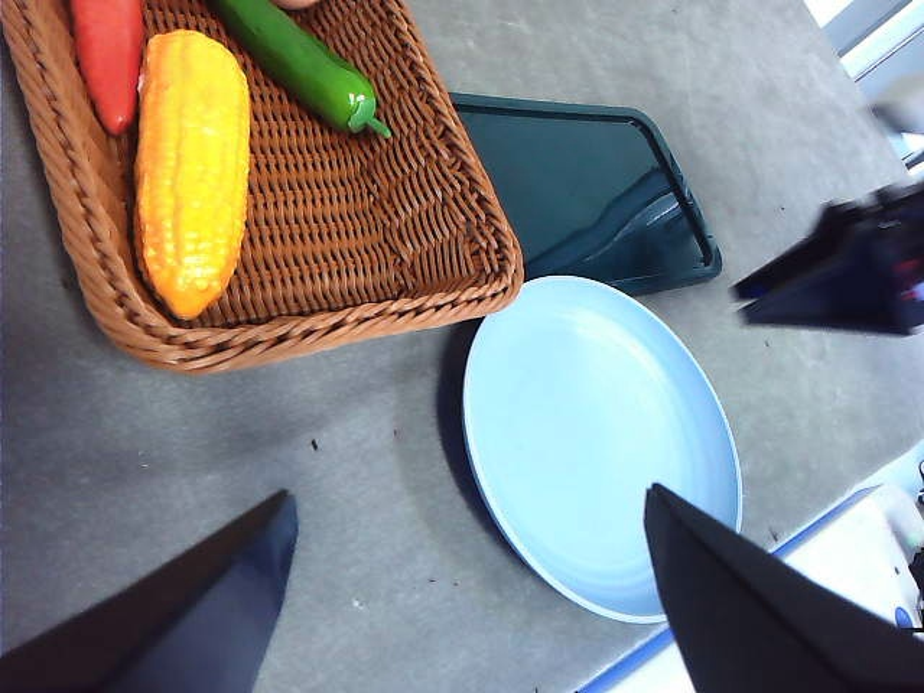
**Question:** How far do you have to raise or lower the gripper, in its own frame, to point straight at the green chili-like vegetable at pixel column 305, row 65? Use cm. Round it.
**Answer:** 9 cm up

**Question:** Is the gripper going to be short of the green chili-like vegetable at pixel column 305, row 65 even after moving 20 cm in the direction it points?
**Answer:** yes

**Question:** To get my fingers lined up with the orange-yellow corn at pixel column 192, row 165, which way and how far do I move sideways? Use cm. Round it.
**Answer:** 11 cm left

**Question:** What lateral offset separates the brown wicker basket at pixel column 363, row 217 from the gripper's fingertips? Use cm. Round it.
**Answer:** 6 cm left

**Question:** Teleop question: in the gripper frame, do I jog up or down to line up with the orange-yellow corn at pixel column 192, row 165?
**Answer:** up

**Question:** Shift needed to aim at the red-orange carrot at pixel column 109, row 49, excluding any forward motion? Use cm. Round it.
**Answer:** 16 cm left / 9 cm up

